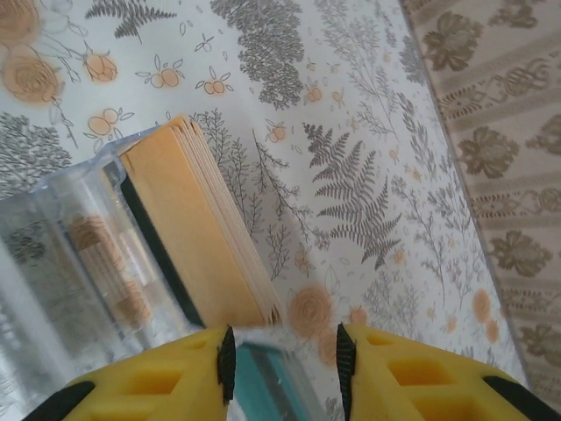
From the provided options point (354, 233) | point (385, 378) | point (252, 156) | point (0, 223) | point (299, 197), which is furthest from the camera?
point (354, 233)

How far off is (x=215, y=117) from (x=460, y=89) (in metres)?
0.32

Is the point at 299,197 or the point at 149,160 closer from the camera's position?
the point at 149,160

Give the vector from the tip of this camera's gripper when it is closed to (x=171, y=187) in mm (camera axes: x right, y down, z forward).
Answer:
(-45, -45, 40)

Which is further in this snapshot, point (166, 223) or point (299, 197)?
point (299, 197)

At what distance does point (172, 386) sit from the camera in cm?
7.0

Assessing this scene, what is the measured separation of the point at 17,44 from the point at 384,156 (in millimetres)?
308

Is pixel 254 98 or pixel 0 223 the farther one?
pixel 254 98

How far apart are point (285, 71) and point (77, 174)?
186mm

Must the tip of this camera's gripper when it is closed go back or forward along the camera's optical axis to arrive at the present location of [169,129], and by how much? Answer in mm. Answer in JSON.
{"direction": "forward", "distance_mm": 28}

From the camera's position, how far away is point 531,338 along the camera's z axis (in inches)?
18.84

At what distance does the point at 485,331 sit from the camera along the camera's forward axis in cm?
42.6

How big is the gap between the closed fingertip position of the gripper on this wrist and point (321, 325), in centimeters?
21.4

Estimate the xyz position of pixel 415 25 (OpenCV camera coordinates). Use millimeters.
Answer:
(167, -231, 426)

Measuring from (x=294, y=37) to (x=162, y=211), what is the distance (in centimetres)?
23.5

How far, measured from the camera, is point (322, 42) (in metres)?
0.33

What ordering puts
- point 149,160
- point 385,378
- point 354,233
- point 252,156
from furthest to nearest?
point 354,233
point 252,156
point 149,160
point 385,378

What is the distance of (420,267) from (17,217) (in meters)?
0.35

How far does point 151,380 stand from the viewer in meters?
0.07

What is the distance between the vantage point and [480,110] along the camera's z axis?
1.342 feet

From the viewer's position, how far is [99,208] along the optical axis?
21.4 cm

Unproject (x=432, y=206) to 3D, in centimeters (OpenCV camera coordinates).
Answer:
(17.2, -0.4, 39.2)

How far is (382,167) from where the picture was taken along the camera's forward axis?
354 millimetres

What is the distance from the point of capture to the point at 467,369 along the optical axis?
65 mm

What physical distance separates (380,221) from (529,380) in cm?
37.8

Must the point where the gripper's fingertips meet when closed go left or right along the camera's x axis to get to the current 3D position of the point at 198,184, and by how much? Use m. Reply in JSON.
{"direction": "left", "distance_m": 0.032}

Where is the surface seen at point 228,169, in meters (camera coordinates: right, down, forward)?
(-0.042, -0.031, 0.262)
